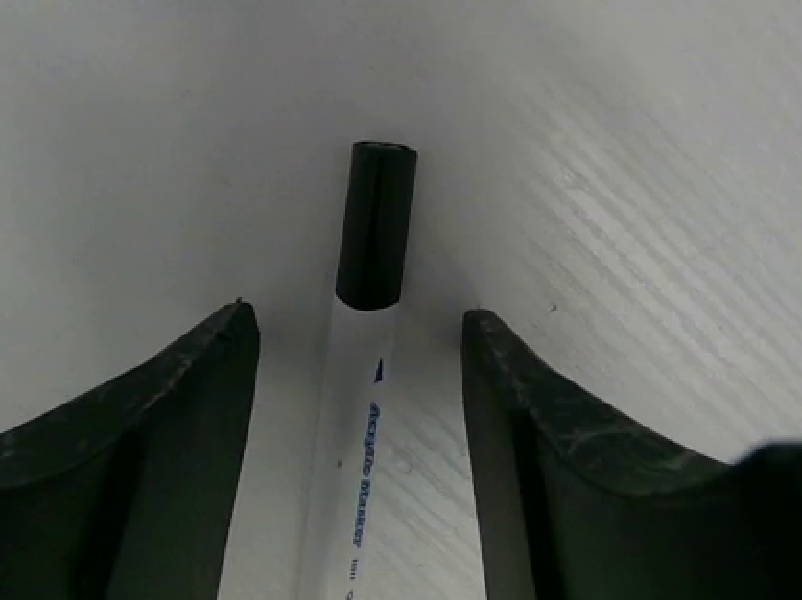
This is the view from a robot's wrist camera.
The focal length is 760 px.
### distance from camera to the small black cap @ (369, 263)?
140 mm

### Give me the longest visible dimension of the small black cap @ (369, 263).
31 mm

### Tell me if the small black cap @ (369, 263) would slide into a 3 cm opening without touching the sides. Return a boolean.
true

